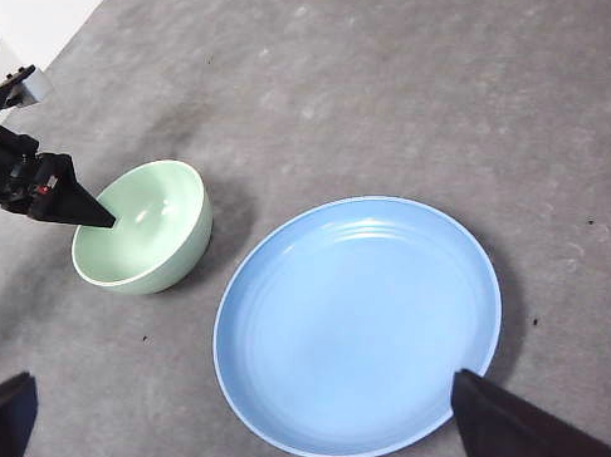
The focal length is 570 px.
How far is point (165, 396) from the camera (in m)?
0.44
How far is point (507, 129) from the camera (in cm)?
44.0
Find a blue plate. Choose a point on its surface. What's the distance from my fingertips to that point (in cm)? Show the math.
Where the fingertips would meet: pixel (248, 389), depth ≈ 12.3 cm
Blue plate: pixel (355, 310), depth ≈ 40.4 cm
Forward = object depth - fingertip depth = 40.4 - 12.3 = 28.1 cm
Right of the fingertips ≈ 7.8 cm
Down from the fingertips ≈ 1.1 cm
Total distance = sqrt(forward^2 + right^2 + down^2) = sqrt(28.1^2 + 7.8^2 + 1.1^2) = 29.2 cm
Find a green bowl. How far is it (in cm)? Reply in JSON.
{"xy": [156, 241], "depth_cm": 54.1}
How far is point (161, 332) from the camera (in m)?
0.48
